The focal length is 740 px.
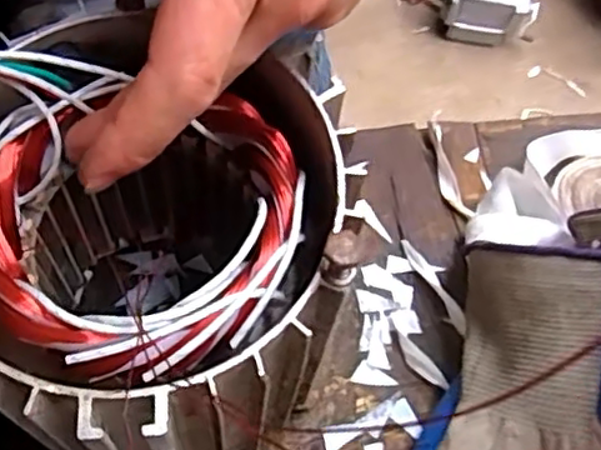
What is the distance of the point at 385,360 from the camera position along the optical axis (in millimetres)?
384

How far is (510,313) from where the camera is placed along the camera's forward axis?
0.342 meters

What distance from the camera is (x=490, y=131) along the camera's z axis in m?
0.448

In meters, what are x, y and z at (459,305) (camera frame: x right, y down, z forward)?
(0.078, 0.039, 0.385)

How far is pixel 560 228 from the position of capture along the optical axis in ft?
1.248

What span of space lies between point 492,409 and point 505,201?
0.376ft

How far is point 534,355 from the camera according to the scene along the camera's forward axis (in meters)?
0.333

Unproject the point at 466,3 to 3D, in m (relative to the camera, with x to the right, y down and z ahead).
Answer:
(0.338, -0.455, 1.516)

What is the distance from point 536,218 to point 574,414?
0.106 metres

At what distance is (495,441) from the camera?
1.078 feet

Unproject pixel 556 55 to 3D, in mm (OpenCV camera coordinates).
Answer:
(546, -366, 1621)

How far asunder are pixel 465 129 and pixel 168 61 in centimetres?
28.9

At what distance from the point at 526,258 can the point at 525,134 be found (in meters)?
0.135

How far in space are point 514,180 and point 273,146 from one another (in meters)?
0.198

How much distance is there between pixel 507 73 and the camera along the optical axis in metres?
1.590

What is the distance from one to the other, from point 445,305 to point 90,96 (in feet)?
0.718

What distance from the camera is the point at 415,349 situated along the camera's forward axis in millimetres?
385

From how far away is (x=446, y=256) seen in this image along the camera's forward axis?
0.410 metres
